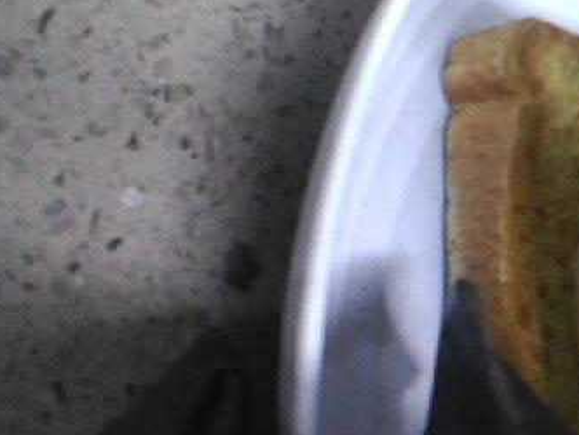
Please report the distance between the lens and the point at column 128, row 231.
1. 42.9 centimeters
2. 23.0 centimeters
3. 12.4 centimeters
3. 12.4 centimeters
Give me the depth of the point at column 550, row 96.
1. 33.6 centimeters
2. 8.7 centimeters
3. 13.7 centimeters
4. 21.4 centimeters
3. 13.7 centimeters
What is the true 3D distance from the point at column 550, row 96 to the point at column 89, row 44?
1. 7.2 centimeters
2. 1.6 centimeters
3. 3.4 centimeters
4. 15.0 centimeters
1. 7.2 centimeters
